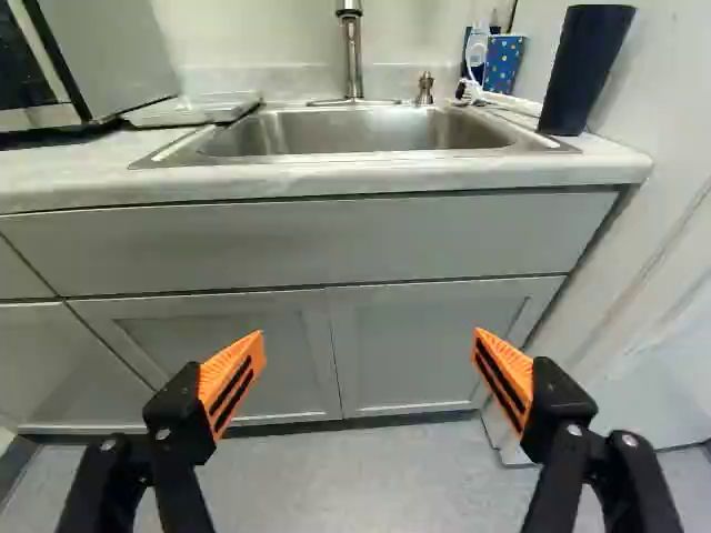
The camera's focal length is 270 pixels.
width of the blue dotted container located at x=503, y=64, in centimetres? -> 7.8 centimetres
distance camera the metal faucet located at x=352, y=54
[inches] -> 25.7 inches
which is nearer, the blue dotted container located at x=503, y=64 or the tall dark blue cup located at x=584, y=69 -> the tall dark blue cup
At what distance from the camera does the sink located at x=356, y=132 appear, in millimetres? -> 725 millimetres
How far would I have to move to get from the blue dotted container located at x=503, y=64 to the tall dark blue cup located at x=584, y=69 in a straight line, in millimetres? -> 327 millimetres
